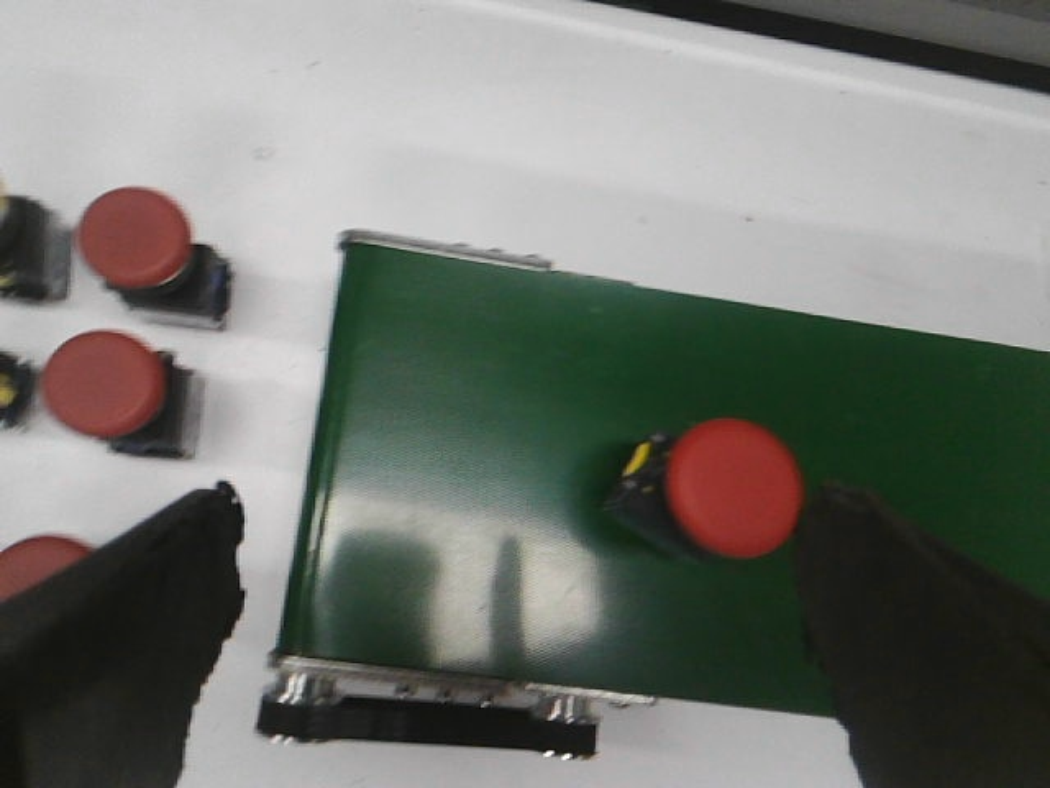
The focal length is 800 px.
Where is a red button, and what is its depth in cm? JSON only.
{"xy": [734, 480], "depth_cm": 22.2}
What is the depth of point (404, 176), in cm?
37.9
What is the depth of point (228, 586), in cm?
11.2
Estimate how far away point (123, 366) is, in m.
0.271
